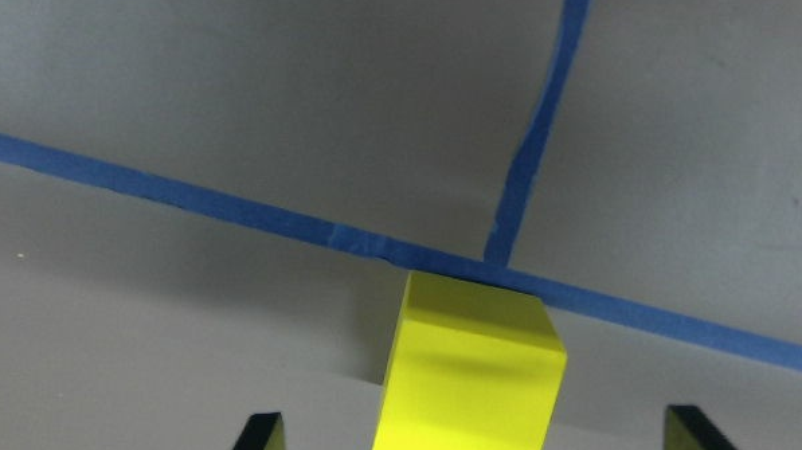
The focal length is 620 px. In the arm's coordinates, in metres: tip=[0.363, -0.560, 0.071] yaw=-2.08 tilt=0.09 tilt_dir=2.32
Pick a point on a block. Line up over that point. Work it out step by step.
Block: pixel (478, 357)
Where the gripper would land: (465, 380)
Gap right in the image ≈ 0.004 m
Gap up in the image ≈ 0.007 m
Image right, in the arm's axes = (cos(yaw), sin(yaw)) = (cos(-2.08), sin(-2.08)) = (-0.487, -0.873)
Image up, in the arm's axes = (-sin(yaw), cos(yaw)) = (0.873, -0.487)
Move = gap right × image right + gap up × image up = 0.004 × (-0.487, -0.873) + 0.007 × (0.873, -0.487) = (0.004, -0.007) m
New position = tip + move = (0.363, -0.560) + (0.004, -0.007) = (0.367, -0.567) m
Distance to move = √(0.004² + (-0.007)²) = 0.008 m
Already lined up (within 0.02 m)? 0.008 < 0.02, so yes
